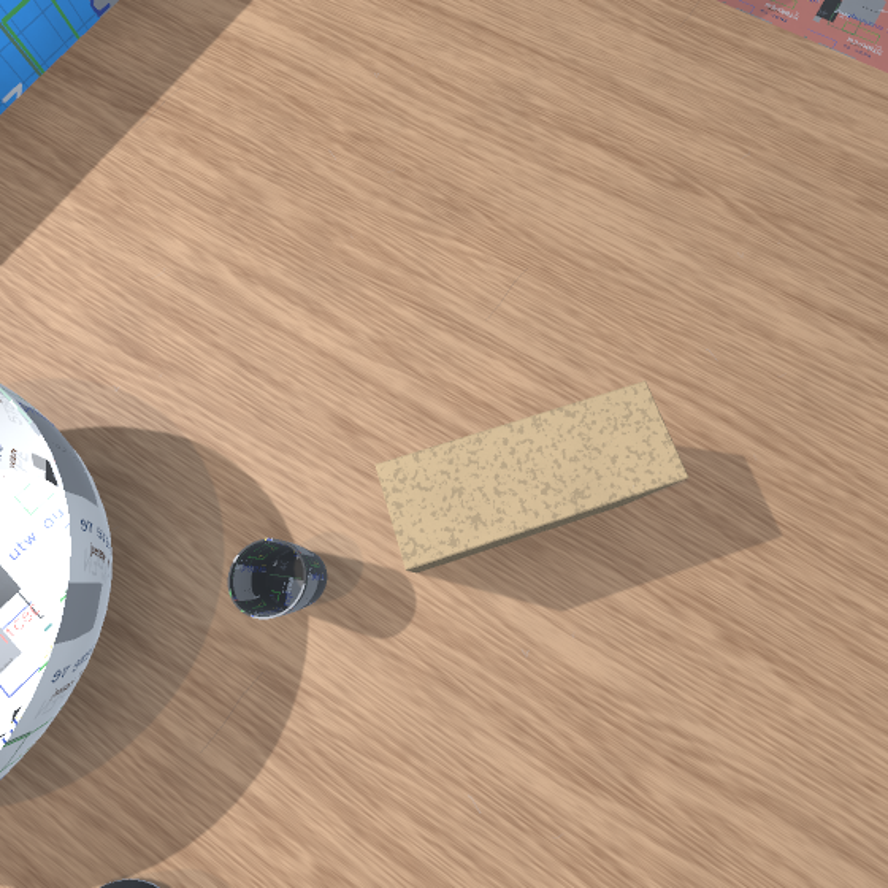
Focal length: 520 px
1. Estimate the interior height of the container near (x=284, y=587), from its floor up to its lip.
56 mm.
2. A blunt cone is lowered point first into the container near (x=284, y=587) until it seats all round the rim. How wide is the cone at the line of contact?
39 mm.
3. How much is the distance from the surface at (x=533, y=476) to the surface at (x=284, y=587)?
177 mm.
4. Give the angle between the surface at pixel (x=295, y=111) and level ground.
0 deg.
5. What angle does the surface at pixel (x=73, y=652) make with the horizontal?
79 deg.
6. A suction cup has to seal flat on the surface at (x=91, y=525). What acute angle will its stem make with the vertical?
80 deg.
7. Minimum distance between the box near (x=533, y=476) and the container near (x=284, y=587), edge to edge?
52 mm.
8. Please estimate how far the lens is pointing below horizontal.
75 deg.
